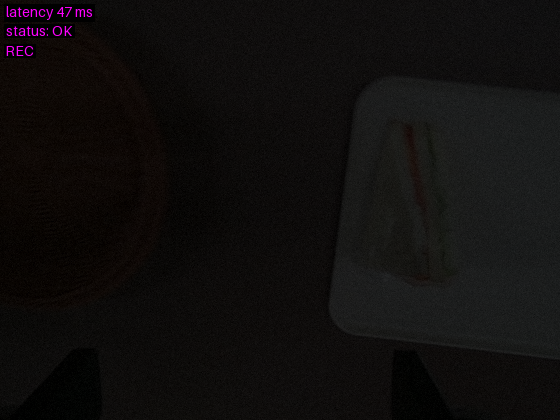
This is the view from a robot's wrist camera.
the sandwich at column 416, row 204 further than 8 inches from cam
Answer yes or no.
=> Yes.
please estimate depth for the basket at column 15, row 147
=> Estimated at 19.2 inches.
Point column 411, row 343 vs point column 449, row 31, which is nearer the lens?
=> Point column 449, row 31 is closer.
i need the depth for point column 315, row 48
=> The camera is 17.4 inches from point column 315, row 48.
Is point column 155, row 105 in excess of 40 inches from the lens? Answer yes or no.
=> No.
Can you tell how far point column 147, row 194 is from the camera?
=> 17.3 inches, roughly.
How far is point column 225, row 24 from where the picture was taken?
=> It's about 17.4 inches away.
